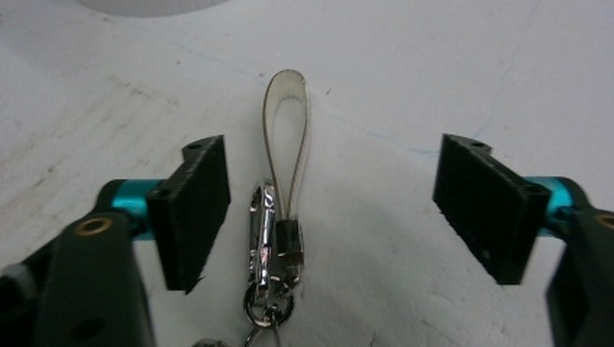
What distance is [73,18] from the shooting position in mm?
198

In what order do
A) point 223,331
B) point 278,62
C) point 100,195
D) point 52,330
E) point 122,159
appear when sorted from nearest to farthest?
point 52,330 → point 100,195 → point 223,331 → point 122,159 → point 278,62

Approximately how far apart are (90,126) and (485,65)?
20.6 cm

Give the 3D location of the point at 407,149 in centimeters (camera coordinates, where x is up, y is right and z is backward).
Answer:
(1.1, 4.6, -14.4)

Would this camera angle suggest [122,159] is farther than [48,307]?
Yes

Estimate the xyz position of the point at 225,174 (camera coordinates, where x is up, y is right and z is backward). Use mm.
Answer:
(0, -27, -105)

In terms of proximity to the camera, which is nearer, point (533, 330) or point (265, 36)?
point (533, 330)

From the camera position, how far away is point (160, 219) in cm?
7.1

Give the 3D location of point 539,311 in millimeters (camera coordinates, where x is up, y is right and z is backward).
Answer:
(-48, 81, -108)

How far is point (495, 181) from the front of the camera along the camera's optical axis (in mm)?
80

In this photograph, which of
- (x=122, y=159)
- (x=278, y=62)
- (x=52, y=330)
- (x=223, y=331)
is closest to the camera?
(x=52, y=330)

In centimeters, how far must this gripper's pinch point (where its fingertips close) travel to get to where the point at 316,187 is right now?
2.3

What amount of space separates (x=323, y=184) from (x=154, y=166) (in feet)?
0.246

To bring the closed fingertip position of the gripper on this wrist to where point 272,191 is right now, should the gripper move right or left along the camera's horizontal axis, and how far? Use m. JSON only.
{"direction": "left", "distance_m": 0.022}

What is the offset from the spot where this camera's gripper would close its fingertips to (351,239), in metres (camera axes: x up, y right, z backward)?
(-0.019, 0.009, -0.010)

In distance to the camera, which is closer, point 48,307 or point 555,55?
point 48,307

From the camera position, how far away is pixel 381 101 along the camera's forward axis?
158 mm

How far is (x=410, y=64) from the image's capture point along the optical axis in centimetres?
17.2

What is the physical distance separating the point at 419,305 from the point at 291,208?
0.058 metres

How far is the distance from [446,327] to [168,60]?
184 mm

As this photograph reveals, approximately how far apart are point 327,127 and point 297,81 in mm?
32

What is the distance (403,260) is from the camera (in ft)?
0.388

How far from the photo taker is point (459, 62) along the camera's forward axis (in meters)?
0.171

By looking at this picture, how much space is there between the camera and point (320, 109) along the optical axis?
15.6 cm

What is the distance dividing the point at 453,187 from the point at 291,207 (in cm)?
6.0

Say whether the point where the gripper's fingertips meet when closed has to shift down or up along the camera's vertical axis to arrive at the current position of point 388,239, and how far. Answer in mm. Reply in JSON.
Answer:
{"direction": "down", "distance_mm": 19}

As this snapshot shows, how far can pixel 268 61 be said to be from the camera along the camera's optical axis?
0.173 metres
